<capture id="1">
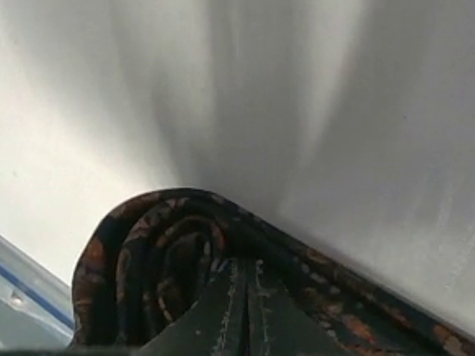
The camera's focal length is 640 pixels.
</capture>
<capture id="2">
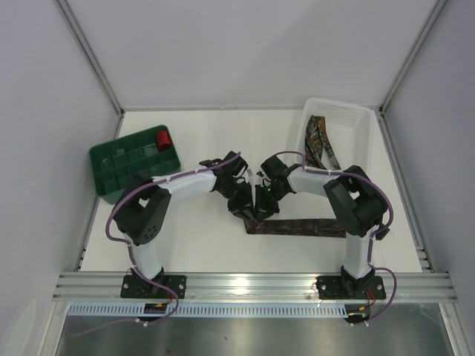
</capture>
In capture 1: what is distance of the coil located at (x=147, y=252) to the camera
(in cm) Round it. 15 cm
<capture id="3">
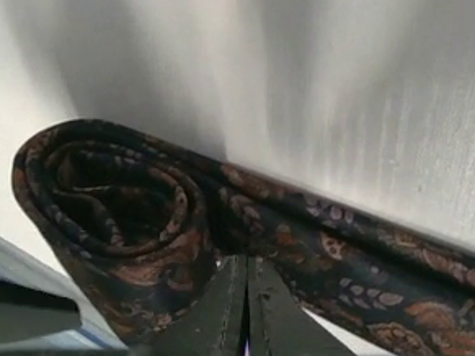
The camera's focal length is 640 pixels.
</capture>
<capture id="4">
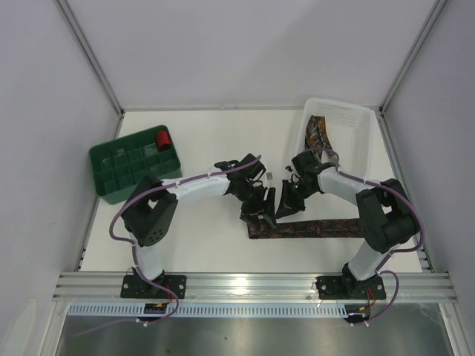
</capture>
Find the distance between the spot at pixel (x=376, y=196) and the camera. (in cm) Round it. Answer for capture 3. 16 cm
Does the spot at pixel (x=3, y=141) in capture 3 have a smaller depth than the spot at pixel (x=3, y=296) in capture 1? Yep
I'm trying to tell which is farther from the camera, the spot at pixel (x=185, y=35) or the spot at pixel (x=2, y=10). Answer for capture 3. The spot at pixel (x=2, y=10)
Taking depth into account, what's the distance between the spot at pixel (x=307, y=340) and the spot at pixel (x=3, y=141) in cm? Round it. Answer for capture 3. 22 cm
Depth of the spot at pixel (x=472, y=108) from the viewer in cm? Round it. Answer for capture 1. 9 cm
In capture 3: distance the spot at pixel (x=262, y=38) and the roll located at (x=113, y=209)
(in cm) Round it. 8 cm
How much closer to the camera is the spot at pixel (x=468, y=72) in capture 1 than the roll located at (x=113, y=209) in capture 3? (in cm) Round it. 11 cm
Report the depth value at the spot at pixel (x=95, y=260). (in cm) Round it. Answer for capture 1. 16 cm
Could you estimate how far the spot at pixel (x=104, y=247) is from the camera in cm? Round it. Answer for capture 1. 16 cm
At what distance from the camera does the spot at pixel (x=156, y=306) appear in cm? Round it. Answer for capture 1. 15 cm
